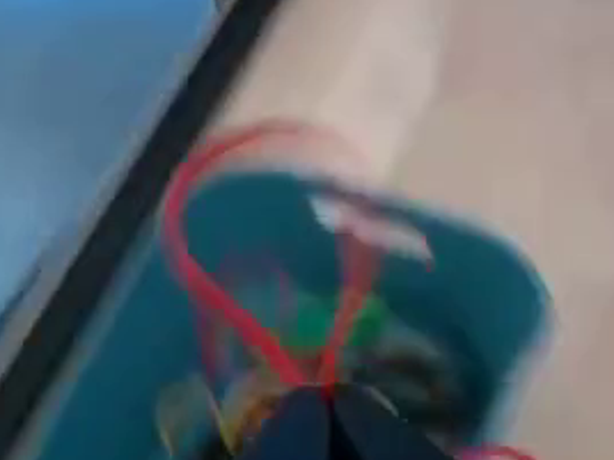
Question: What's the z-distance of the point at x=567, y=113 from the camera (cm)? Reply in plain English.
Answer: It's roughly 38.8cm from the lens.

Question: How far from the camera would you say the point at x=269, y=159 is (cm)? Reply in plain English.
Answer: Somewhere near 38.8cm.

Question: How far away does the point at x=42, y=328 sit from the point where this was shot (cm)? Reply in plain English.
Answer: About 33.7cm from the camera.

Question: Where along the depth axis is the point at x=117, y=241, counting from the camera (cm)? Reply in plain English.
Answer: That's 35.8cm.

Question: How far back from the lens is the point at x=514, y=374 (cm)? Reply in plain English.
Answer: 26.1cm.

